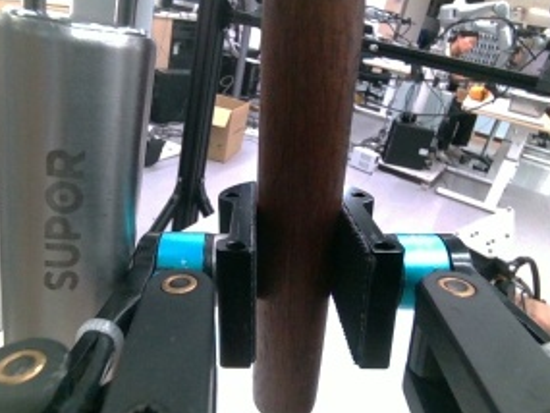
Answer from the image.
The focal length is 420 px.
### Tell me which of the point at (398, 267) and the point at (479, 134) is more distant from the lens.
the point at (479, 134)

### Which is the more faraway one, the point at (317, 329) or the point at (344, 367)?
the point at (344, 367)

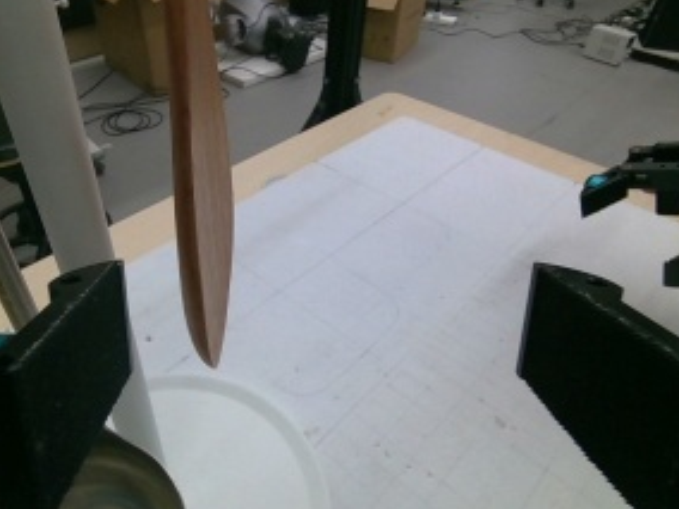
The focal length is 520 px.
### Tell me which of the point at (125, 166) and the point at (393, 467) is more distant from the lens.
the point at (125, 166)

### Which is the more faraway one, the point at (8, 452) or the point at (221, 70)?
the point at (221, 70)

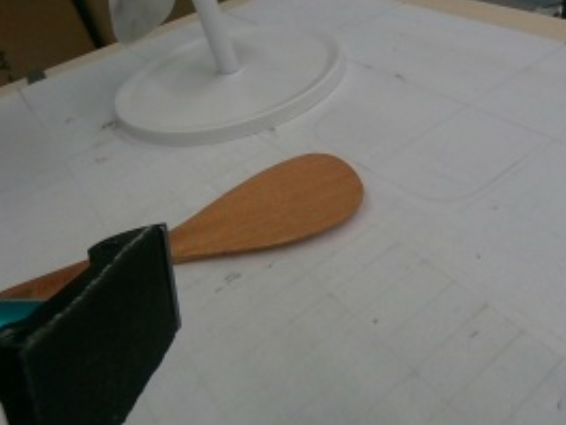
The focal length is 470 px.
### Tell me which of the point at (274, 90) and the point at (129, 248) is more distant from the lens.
the point at (274, 90)

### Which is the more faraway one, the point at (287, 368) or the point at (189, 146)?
the point at (189, 146)

